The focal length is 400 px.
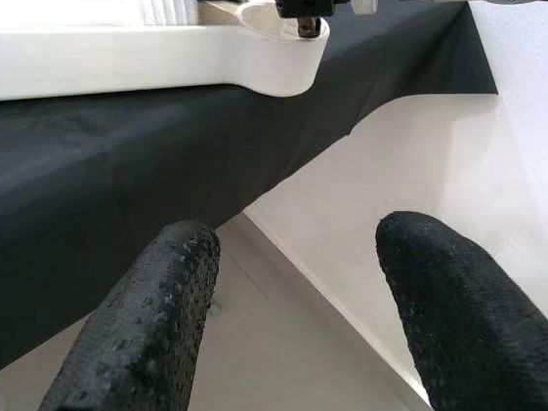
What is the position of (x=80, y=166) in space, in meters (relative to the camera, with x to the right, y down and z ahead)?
(-0.101, -0.020, 0.207)

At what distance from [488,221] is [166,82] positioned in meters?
0.45

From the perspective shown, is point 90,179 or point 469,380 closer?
point 469,380

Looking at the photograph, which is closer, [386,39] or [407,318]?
[407,318]

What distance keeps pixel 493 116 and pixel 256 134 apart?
0.31 m

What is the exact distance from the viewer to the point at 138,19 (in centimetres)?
20.6

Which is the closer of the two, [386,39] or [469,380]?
[469,380]

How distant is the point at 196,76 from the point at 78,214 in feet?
0.35

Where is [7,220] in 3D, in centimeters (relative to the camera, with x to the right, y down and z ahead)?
(-12.5, 0.7, 18.6)

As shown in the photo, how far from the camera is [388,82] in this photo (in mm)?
412

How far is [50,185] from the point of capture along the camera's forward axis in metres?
0.20

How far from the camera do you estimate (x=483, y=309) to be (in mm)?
63

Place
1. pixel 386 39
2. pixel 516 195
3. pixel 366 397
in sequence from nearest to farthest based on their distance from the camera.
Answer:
1. pixel 386 39
2. pixel 516 195
3. pixel 366 397

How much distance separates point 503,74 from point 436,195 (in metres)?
0.18

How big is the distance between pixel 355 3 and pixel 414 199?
0.43m

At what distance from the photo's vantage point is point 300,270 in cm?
87.0

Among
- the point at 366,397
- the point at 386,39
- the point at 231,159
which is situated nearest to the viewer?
the point at 231,159

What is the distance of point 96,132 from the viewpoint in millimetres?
218

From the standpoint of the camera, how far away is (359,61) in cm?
35.1

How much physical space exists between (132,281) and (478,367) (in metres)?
0.06

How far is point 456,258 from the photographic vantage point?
0.07 meters

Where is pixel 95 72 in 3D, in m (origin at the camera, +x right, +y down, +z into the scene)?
(-0.097, -0.072, 0.214)

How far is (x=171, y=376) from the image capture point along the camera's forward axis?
65 mm
